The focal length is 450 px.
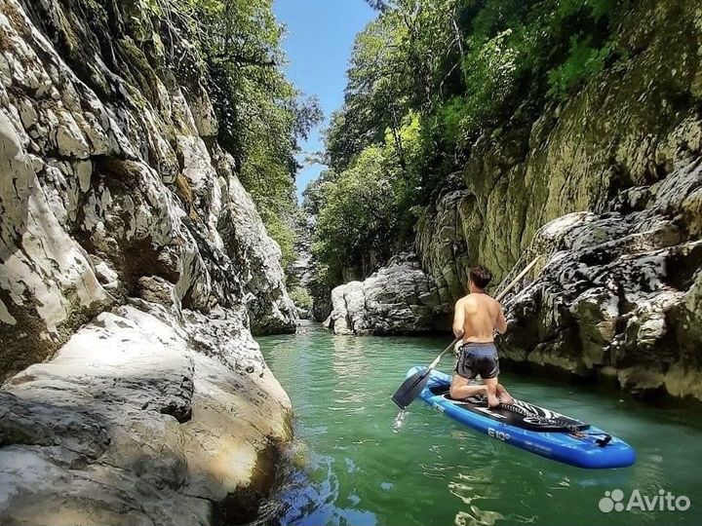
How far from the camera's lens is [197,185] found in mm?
8383

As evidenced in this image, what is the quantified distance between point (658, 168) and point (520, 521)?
603 cm

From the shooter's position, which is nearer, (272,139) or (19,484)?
(19,484)

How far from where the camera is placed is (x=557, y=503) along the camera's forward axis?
2840 millimetres

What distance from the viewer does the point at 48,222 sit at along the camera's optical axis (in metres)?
3.36

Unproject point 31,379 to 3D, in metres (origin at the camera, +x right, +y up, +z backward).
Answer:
(-1.88, -0.68, -2.66)

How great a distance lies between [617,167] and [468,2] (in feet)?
38.2

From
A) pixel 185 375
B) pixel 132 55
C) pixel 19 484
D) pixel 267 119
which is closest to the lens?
pixel 19 484

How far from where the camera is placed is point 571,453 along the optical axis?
11.2 feet

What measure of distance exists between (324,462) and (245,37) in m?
15.8

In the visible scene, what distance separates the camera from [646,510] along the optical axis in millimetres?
2686

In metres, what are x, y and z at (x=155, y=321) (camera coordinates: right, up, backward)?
(-1.79, -0.54, -4.16)

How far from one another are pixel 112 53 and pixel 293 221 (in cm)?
3290

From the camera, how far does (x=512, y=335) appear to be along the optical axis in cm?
721

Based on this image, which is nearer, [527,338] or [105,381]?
[105,381]

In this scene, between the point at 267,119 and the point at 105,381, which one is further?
the point at 267,119

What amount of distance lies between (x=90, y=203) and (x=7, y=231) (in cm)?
128

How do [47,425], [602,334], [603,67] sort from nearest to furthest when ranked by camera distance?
1. [47,425]
2. [602,334]
3. [603,67]

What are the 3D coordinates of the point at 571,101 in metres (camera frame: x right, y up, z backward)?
(4.44, 3.24, -9.10)

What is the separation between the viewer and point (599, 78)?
8.35m

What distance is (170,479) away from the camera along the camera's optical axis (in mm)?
2334

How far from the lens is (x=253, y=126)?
18.3 m

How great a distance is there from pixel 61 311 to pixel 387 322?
13774 millimetres
